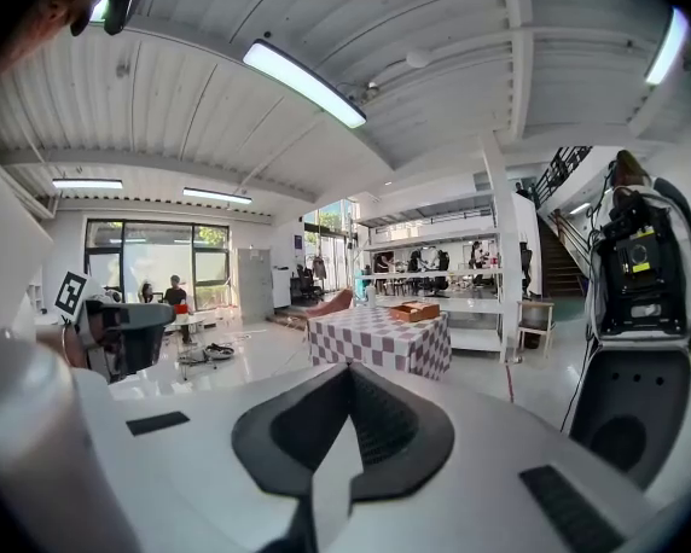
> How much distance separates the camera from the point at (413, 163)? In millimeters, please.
roughly 2499 millimeters
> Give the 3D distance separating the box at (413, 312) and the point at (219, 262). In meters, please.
roughly 5.021 meters
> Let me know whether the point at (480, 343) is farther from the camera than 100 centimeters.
yes
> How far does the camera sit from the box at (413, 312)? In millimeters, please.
roughly 1049 millimeters
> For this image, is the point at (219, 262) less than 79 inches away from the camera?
no
